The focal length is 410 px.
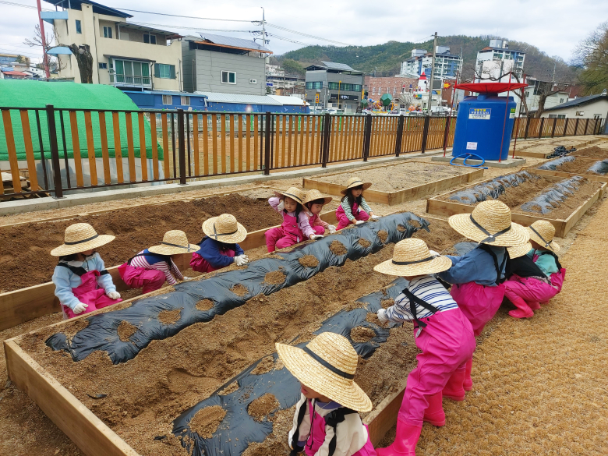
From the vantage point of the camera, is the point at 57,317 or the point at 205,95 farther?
the point at 205,95

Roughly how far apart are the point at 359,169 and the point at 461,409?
8555mm

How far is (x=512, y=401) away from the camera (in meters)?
2.57

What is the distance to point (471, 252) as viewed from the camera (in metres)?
2.67

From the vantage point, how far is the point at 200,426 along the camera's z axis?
2021 mm

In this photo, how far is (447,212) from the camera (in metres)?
6.89

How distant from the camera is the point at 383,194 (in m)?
7.63

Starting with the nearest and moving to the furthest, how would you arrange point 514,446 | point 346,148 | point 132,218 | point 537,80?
point 514,446 → point 132,218 → point 346,148 → point 537,80

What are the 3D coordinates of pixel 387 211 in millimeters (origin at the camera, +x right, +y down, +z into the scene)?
(1487, -290, 7203)

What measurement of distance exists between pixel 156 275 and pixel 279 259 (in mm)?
1100

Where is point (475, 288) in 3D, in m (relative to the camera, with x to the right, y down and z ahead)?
(1.13, 0.39, 2.66)

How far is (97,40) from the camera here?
31734 millimetres

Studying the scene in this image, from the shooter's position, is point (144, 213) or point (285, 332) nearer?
point (285, 332)

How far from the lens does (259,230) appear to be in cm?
527

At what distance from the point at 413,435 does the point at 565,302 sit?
2.75 meters

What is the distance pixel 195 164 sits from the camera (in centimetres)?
828

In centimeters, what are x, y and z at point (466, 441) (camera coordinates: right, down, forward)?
(91, 119, 226)

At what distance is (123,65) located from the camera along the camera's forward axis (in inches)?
1298

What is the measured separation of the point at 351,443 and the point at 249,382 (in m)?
0.82

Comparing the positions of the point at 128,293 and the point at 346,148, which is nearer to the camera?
the point at 128,293

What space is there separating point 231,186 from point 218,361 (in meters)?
6.05

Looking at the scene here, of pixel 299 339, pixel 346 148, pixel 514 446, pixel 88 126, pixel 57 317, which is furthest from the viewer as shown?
pixel 346 148

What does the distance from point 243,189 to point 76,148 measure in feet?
9.09
